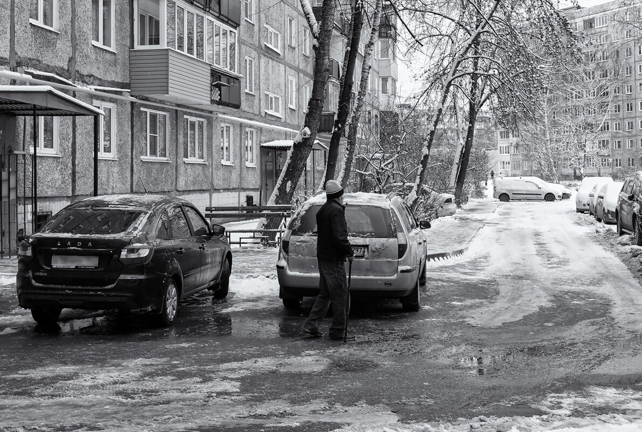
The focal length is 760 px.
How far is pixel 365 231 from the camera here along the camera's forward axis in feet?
31.8

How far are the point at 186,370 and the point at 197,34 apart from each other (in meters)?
19.7

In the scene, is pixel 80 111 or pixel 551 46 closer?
pixel 80 111

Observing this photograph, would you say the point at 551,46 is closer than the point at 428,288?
No

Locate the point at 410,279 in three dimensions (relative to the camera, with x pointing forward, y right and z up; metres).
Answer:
(9.54, 1.13, -0.80)

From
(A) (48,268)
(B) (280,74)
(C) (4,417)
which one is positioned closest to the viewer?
(C) (4,417)

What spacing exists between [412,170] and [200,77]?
8607mm

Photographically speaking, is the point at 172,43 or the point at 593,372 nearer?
the point at 593,372

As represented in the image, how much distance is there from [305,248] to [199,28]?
16893 millimetres

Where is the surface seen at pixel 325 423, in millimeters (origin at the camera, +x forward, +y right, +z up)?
(4992, 27, -1371)

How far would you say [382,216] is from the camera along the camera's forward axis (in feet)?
32.0

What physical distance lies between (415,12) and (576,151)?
5593 cm

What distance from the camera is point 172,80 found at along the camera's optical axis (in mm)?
21891

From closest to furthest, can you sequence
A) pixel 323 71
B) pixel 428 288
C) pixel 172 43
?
1. pixel 428 288
2. pixel 323 71
3. pixel 172 43

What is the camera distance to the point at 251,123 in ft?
98.8

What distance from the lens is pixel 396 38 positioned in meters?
19.7

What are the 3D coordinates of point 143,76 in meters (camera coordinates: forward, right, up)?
(21.64, -5.09, 4.00)

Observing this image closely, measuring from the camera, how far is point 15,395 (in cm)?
566

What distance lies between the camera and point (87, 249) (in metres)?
8.23

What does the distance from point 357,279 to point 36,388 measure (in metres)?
4.53

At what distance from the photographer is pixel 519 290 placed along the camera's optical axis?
39.4ft

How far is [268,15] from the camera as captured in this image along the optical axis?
3359cm

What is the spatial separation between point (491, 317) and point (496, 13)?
2065 cm
